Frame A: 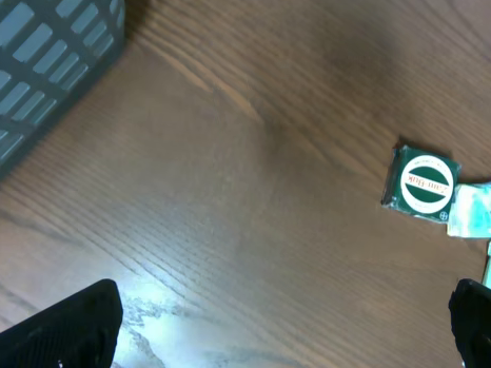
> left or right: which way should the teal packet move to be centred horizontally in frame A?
Left.
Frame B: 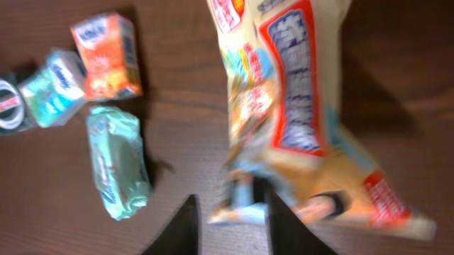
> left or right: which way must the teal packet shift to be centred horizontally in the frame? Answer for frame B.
Right.
